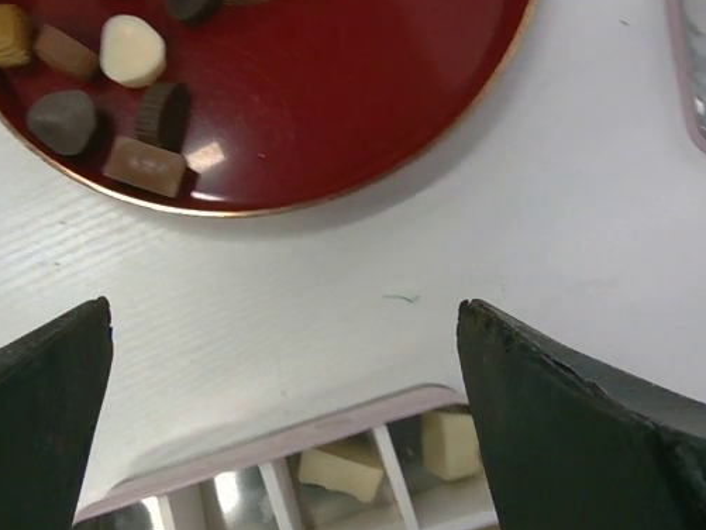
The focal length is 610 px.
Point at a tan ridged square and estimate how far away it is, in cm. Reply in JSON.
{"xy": [3, 23], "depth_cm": 29.2}
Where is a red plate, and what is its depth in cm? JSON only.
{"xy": [334, 71], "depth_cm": 30.8}
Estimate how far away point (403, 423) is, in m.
0.279
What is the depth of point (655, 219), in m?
0.292
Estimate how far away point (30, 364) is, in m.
0.102
